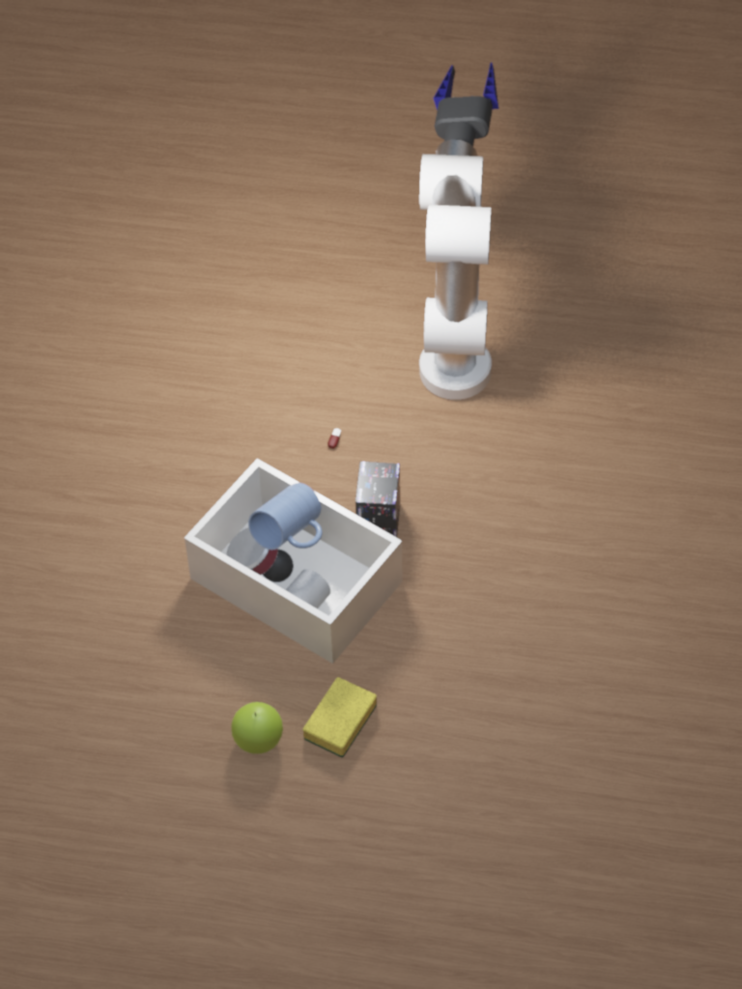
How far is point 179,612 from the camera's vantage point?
13.522 feet

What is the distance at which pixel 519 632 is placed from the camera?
408.4 centimetres

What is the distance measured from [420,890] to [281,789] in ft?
0.94

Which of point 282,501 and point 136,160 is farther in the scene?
point 136,160

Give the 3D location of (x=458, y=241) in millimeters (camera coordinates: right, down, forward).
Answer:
(149, -430, 4163)

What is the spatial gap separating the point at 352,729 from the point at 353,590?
0.749ft

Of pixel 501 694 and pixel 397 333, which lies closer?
pixel 501 694

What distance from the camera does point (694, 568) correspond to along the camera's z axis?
163.47 inches

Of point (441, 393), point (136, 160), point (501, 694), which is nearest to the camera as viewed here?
point (501, 694)

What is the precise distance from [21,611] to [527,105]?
1483 millimetres

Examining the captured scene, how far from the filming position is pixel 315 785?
3.92 m

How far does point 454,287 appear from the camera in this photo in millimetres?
4225

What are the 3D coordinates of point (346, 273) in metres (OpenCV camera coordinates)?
(-0.046, -0.411, 4.563)

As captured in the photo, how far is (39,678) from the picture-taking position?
405.0cm

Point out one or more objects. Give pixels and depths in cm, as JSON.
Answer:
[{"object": "sponge", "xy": [340, 717], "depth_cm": 395.6}, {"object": "can", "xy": [250, 552], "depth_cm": 409.2}]

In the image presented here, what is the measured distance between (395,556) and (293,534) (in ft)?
0.57

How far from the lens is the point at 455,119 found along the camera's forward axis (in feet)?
14.40

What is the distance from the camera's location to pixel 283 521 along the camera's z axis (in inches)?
158.83
